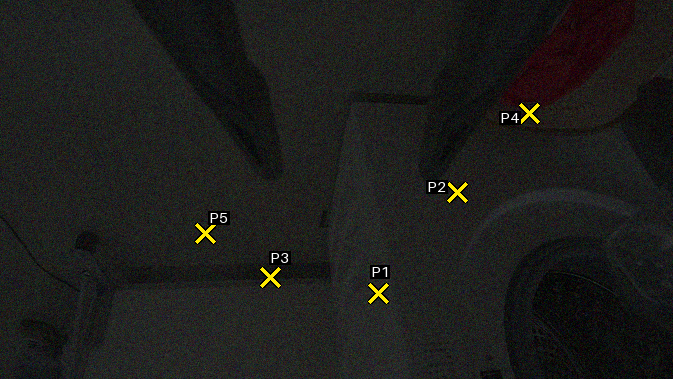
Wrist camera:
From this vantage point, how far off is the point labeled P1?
approx. 0.413 m

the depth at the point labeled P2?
approx. 0.459 m

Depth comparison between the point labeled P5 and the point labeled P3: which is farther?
the point labeled P3

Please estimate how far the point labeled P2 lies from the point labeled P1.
approx. 0.169 m

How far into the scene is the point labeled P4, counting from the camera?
approx. 0.505 m

